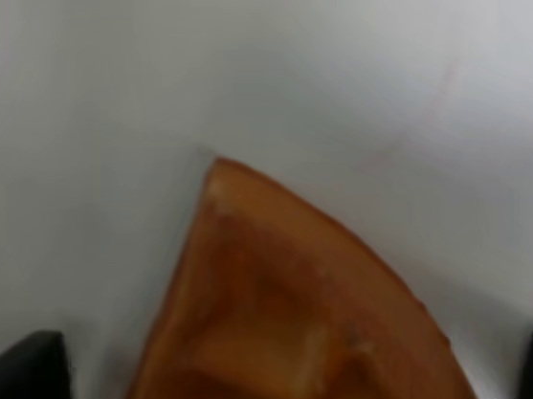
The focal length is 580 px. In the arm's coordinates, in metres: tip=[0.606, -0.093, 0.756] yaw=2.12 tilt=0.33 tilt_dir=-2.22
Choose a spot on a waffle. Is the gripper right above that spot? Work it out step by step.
Waffle: pixel (294, 354)
Where the gripper would land: (298, 375)
Error right in the image: about 0.000 m
Error up in the image: about 0.010 m
Image right, in the arm's axes = (cos(yaw), sin(yaw)) = (cos(2.12), sin(2.12)) = (-0.522, 0.853)
Image up, in the arm's axes = (-sin(yaw), cos(yaw)) = (-0.853, -0.522)
Move = error right * image right + error up * image up = 0.000 * (-0.522, 0.853) + 0.010 * (-0.853, -0.522) = (-0.009, -0.005) m
Target = tip + move = (0.606, -0.093) + (-0.009, -0.005) = (0.597, -0.098) m
Distance to move = sqrt((-0.009)^2 + (-0.005)^2) = 0.010 m
Lined up (within 0.02 m)? 0.010 < 0.02, so yes
